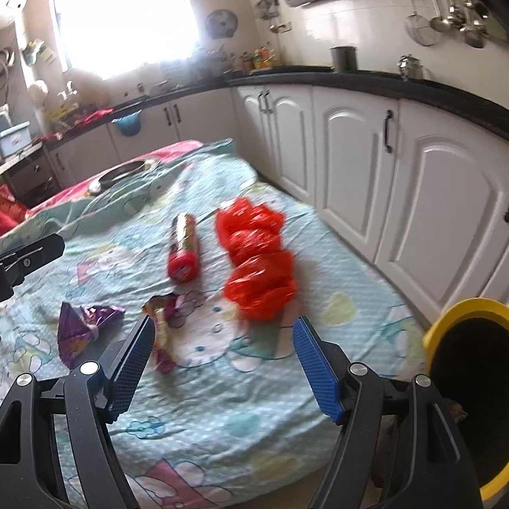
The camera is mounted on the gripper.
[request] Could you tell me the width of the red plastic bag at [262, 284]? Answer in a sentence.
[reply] The breadth of the red plastic bag at [262, 284] is about 6.5 centimetres.
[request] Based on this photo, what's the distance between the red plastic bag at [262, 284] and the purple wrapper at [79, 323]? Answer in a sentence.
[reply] A straight line from the red plastic bag at [262, 284] to the purple wrapper at [79, 323] would be 17.3 centimetres long.
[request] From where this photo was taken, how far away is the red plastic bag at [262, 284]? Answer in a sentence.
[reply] Measured from the camera, the red plastic bag at [262, 284] is 19.0 centimetres away.
